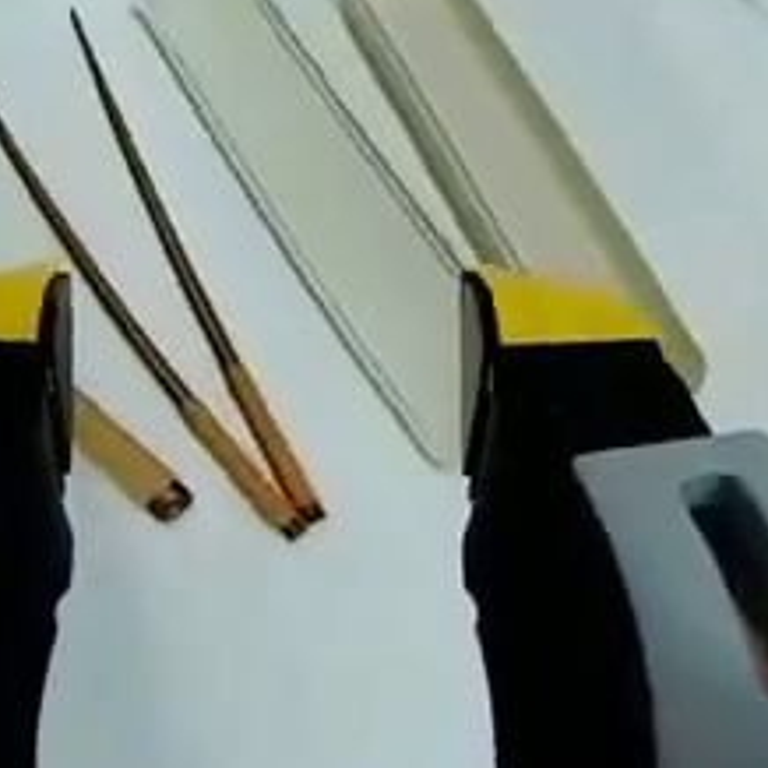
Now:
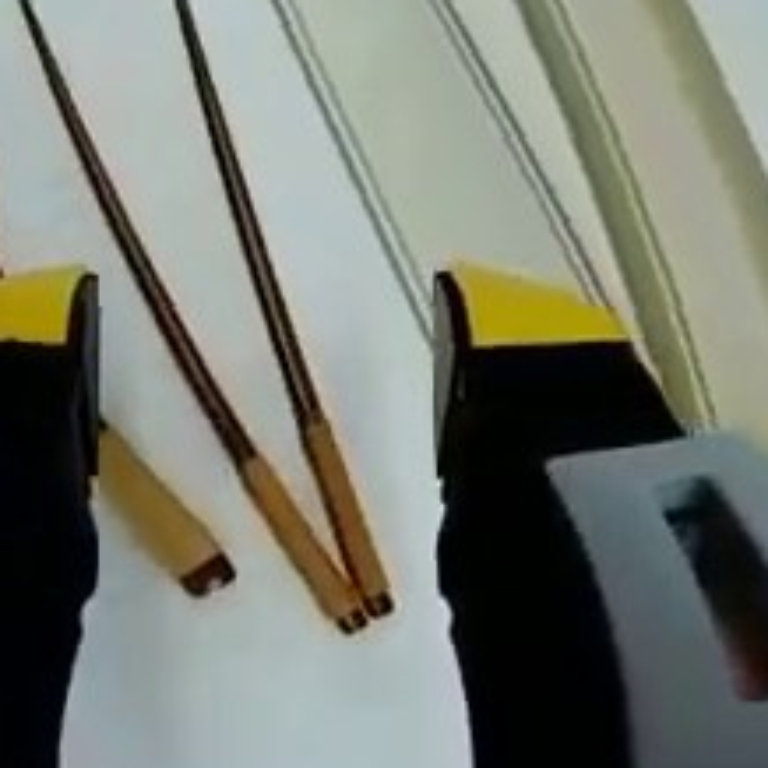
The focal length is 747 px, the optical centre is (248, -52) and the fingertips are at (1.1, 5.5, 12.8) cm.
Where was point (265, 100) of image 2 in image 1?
[166, 132]
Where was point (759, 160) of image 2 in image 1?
[574, 151]
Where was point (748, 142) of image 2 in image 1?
[564, 139]
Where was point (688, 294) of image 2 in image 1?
[532, 260]
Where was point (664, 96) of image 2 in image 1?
[488, 108]
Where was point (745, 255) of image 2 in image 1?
[577, 227]
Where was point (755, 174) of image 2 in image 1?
[575, 163]
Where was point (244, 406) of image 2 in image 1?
[177, 361]
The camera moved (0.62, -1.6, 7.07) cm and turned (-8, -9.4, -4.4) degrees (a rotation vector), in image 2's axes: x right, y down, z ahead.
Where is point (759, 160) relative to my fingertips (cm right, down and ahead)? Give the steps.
In image 1: (574, 151)
Lens distortion: too large to triangulate
Depth by eye ≈ 19.2 cm
Right of the camera ≈ 16.4 cm
Down from the camera ≈ 6.8 cm
Offset = (right, down, depth) - fingertips = (16.4, 6.8, 19.2) - (1.1, 5.5, 12.8) = (15.3, 1.3, 6.4) cm
Is that point where the fingertips would close? no
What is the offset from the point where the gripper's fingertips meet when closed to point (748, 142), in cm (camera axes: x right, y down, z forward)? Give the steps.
In image 1: (564, 139)
Lens distortion: too large to triangulate
Depth by eye ≈ 19.6 cm
Right of the camera ≈ 16.1 cm
Down from the camera ≈ 6.3 cm
Offset = (right, down, depth) - fingertips = (16.1, 6.3, 19.6) - (1.1, 5.5, 12.8) = (15.0, 0.8, 6.8) cm
Is that point where the fingertips would close? no
